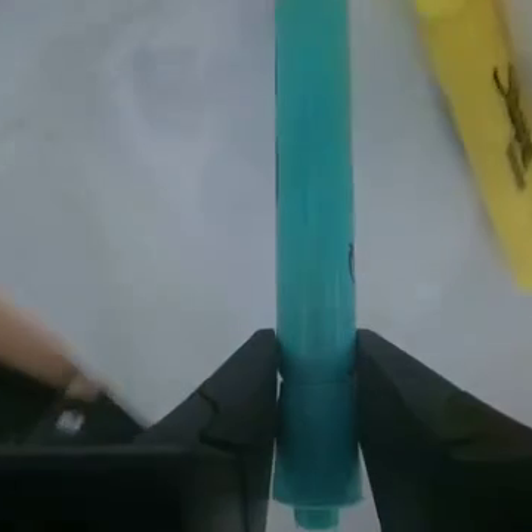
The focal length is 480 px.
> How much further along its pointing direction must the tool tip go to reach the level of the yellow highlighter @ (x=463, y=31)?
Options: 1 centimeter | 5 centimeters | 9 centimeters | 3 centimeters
5 centimeters
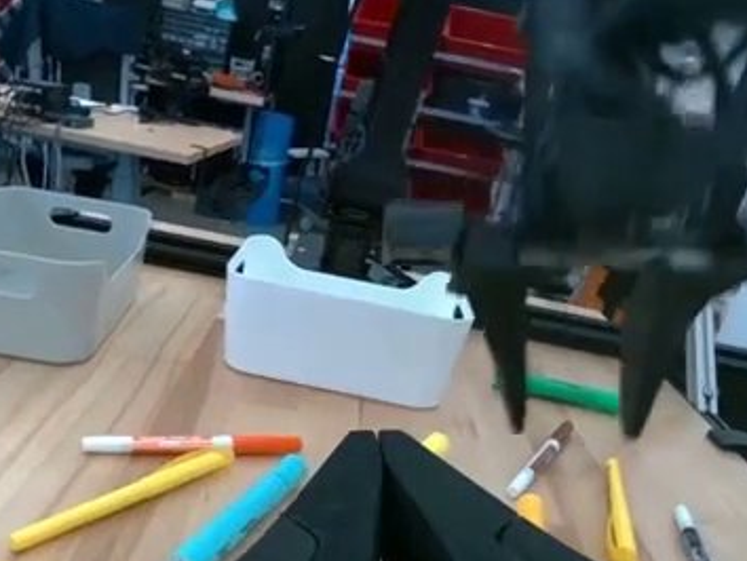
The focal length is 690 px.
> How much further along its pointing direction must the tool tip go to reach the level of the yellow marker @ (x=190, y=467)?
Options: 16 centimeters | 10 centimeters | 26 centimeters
26 centimeters
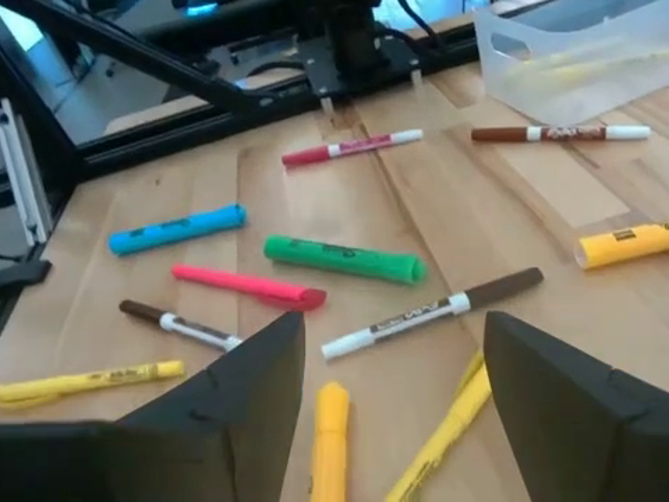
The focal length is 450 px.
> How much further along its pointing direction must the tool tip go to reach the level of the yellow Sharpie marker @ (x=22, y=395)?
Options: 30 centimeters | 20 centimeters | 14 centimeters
14 centimeters
